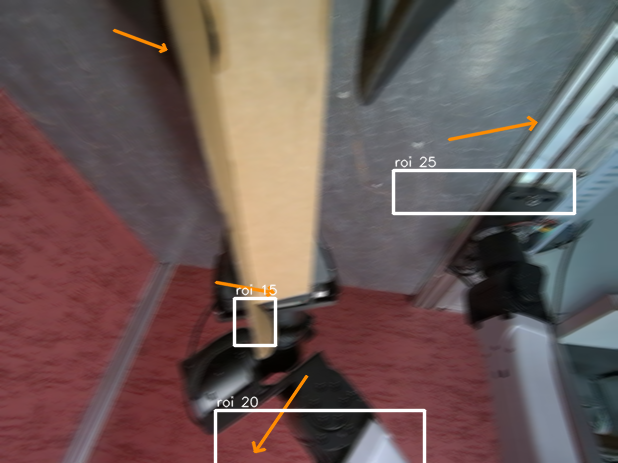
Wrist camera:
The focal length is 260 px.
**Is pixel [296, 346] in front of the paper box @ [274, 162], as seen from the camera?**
No.

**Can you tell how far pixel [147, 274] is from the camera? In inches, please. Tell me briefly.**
That's 28.7 inches.

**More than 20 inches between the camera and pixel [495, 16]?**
No.

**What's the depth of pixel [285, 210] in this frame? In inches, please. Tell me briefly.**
The camera is 4.5 inches from pixel [285, 210].

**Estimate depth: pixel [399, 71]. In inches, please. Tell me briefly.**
It's roughly 11.3 inches from the lens.

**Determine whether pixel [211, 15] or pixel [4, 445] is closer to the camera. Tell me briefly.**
pixel [211, 15]

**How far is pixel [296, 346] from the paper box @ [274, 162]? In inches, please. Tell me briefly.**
~7.8 inches

